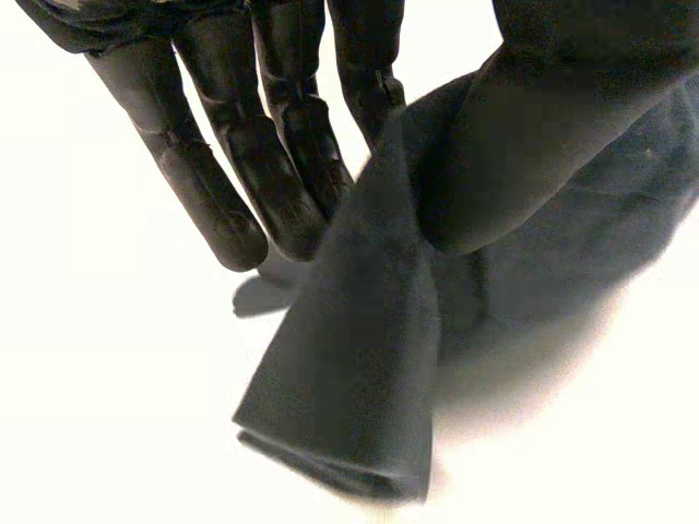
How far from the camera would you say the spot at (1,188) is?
About 46.2 centimetres.

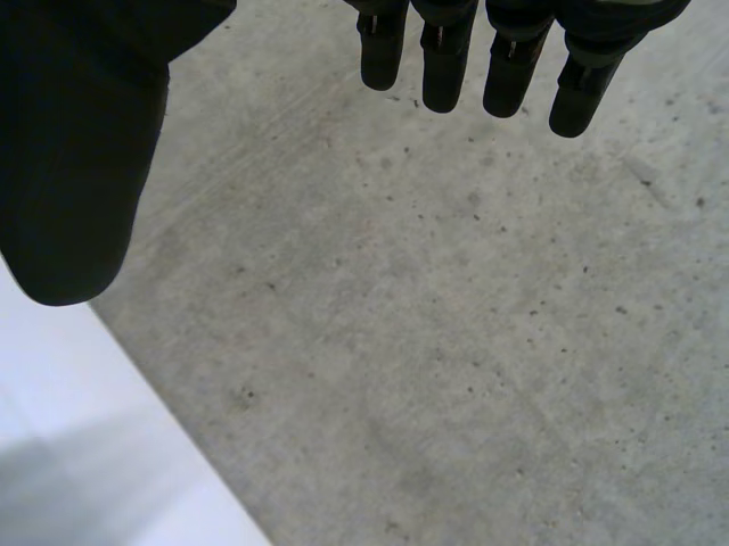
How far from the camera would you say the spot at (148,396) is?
About 46.3 centimetres.

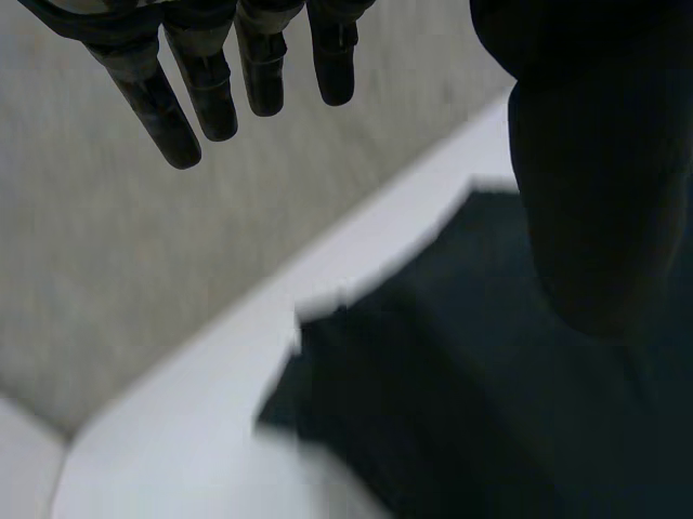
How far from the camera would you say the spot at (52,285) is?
About 53.6 centimetres.

